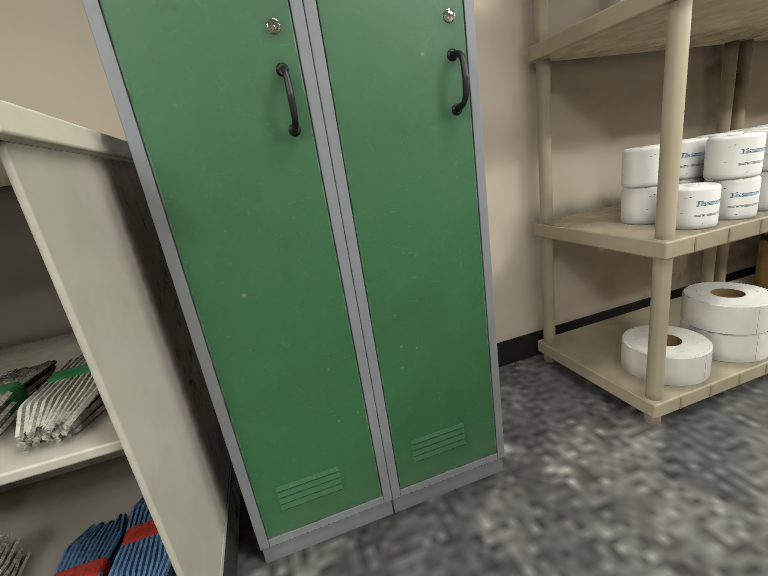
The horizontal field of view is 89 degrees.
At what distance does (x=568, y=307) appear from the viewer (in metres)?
1.511

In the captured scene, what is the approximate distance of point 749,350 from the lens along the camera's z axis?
1.132m

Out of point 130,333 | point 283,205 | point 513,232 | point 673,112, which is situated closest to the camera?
point 130,333

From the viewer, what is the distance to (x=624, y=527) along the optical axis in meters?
0.815

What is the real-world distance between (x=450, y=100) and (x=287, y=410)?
2.176ft

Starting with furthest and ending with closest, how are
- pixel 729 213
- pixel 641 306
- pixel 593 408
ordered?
pixel 641 306 > pixel 593 408 > pixel 729 213

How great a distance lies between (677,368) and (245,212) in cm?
117.0

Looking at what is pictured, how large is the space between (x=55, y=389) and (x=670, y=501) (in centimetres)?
119.3

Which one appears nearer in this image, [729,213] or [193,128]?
[193,128]

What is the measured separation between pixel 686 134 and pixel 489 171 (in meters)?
0.848

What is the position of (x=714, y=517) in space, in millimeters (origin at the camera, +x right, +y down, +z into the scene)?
(679, 472, 807)

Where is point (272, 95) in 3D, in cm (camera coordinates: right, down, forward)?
(-17.8, -30.8, 62.8)

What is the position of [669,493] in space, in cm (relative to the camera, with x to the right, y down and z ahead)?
(63.5, 45.7, 87.4)

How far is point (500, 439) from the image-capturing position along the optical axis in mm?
962

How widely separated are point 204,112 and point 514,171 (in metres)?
0.996

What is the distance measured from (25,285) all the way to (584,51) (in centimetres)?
160.7

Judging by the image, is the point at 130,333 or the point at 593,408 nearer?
the point at 130,333

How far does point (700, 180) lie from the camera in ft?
3.519

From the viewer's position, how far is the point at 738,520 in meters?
0.794

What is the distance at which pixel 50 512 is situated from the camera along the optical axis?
0.951 meters

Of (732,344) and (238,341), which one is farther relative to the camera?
(732,344)

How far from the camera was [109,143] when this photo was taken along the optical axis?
64.8 centimetres

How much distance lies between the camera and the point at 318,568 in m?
0.829
